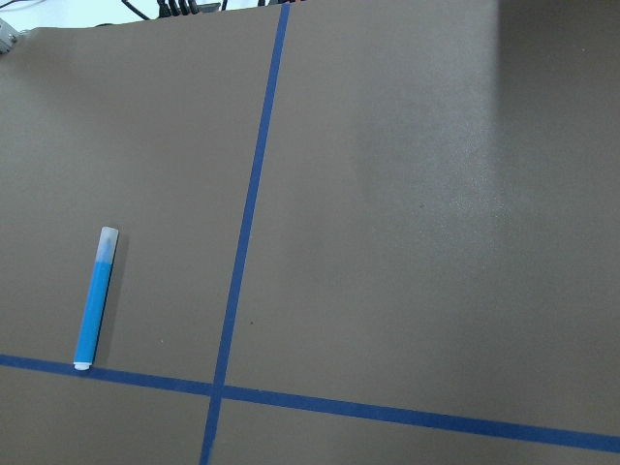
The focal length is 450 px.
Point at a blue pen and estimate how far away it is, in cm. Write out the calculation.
Position in the image: (95, 300)
Edges: (81, 369), (110, 228)
Apparent span = sqrt((110 - 81)**2 + (369 - 228)**2) = 144 px
Actual span ~ 13.3 cm
Depth = focal length * actual span / apparent span = 450 * 13.3 / 144 = 41.6 cm
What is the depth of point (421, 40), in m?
0.43
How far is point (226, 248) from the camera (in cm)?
41.1
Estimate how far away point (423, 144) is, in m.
0.39
